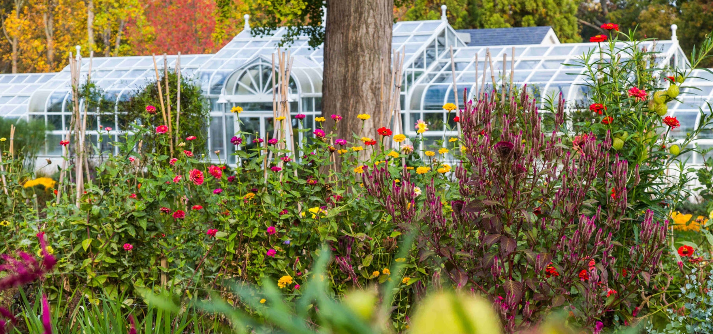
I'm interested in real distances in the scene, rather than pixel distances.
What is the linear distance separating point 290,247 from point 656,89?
6.82 ft

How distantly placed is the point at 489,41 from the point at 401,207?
56.1 feet

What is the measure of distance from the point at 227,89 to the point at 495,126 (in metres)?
12.2

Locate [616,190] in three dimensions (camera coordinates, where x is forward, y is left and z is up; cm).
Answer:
(243, -102, -9)

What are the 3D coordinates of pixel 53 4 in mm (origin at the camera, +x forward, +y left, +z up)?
(21259, 10236, 5485)

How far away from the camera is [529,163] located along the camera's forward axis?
2.27m

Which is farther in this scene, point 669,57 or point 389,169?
point 669,57

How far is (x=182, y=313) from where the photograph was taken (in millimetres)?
2866

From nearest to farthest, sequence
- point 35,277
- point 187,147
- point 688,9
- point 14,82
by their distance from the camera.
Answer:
point 35,277, point 187,147, point 14,82, point 688,9

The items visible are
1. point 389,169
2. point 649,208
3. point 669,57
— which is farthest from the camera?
point 669,57

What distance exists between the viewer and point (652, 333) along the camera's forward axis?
2.75 meters

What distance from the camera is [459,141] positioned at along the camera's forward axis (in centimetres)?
276

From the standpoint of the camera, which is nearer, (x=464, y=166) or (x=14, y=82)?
(x=464, y=166)

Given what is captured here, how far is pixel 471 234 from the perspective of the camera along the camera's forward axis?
253cm

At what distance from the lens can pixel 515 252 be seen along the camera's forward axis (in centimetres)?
239

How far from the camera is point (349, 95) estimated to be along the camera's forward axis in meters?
5.84

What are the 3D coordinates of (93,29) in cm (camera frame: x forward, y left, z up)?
(2039, 854, 448)

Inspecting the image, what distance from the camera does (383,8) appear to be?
231 inches

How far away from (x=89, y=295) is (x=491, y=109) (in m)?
2.35

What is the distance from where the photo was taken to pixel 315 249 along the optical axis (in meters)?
3.34

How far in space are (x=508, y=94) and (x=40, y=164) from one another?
1231 centimetres

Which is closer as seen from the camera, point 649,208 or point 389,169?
point 649,208

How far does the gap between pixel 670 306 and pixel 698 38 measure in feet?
75.2
